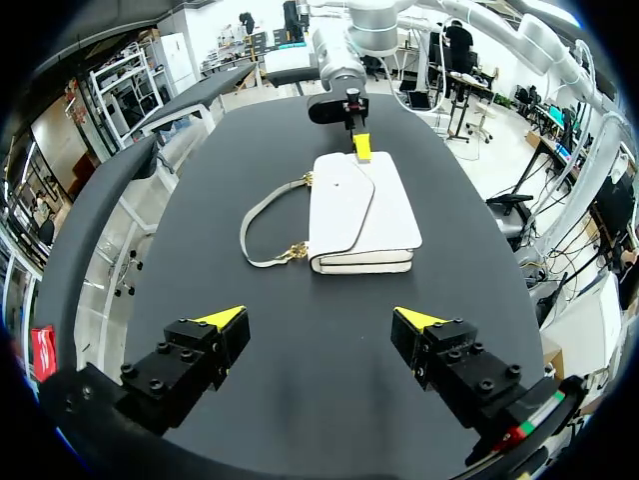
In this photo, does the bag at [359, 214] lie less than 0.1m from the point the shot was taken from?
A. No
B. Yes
A
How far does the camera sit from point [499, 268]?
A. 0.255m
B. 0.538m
A
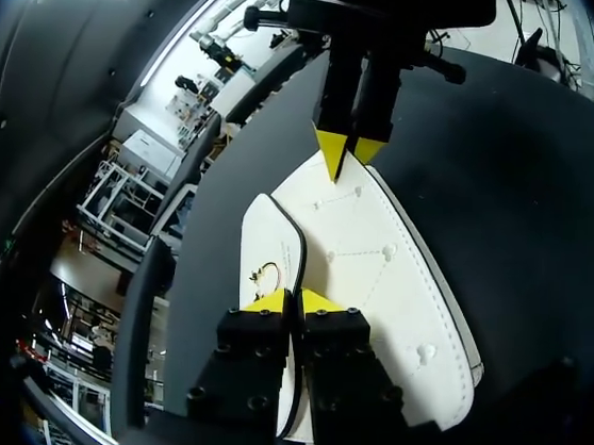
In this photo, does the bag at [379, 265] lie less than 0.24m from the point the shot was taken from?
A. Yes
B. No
A
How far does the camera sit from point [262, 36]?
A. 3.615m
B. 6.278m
A
